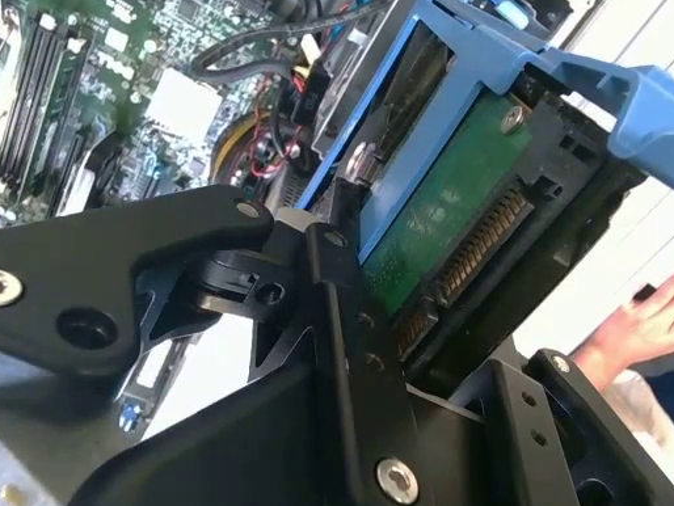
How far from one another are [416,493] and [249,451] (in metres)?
0.022

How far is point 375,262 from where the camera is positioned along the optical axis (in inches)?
5.11

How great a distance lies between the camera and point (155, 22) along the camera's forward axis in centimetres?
37.1

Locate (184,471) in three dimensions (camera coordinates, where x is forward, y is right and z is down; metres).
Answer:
(0.062, -0.018, 0.026)

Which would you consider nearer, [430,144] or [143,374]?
[430,144]

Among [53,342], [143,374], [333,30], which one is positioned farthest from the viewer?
[143,374]

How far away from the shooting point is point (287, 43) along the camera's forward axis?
37.3 centimetres

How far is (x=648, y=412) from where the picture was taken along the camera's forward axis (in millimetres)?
673

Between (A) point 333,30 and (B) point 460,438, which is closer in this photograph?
(B) point 460,438

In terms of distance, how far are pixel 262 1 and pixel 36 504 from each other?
36.0 cm

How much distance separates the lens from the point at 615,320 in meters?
0.635

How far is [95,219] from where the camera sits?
8.5 cm

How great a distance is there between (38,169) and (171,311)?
15.13 inches

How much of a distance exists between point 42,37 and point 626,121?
1.329 feet

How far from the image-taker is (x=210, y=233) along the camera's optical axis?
0.097m

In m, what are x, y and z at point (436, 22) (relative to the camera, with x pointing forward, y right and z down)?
(0.156, 0.030, -0.070)

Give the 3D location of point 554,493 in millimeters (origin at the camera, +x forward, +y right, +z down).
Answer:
(78, 33, 37)

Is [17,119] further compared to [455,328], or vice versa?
[17,119]

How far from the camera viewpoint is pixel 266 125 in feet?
1.159

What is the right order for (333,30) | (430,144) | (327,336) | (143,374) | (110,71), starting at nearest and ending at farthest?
(327,336), (430,144), (333,30), (110,71), (143,374)

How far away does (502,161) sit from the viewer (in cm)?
10.0

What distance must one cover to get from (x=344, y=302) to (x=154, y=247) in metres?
0.034
